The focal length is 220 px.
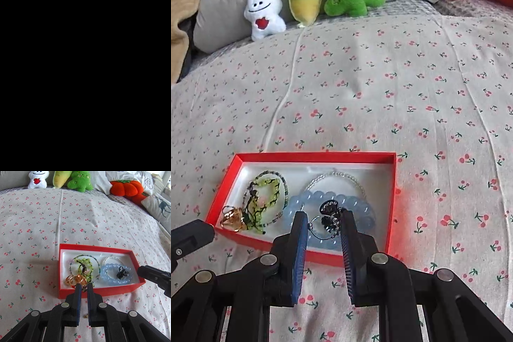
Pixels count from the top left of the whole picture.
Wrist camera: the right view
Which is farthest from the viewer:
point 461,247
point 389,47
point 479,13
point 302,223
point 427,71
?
point 479,13

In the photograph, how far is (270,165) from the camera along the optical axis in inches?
8.84

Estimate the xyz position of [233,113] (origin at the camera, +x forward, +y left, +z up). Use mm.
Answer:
(356, 201, 106)

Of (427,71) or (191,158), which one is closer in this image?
(427,71)

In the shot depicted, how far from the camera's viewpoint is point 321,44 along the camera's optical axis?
0.364 m

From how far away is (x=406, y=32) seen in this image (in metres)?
0.326

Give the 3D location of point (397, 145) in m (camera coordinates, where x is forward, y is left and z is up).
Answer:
(0.244, -0.064, 0.030)

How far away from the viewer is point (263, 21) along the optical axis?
0.486m

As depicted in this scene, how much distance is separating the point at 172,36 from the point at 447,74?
0.912 m

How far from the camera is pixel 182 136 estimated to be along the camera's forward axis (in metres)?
0.388

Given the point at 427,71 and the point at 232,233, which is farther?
the point at 427,71

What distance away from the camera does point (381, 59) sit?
12.63 inches

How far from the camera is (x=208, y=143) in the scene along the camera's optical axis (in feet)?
1.096

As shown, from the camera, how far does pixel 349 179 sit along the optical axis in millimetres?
197

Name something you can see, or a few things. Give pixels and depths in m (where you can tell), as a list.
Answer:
- thin hoop earring (332,224)
- box (314,156): 0.205 m

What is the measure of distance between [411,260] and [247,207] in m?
0.160

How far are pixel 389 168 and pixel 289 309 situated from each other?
0.164m

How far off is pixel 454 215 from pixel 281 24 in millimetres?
627
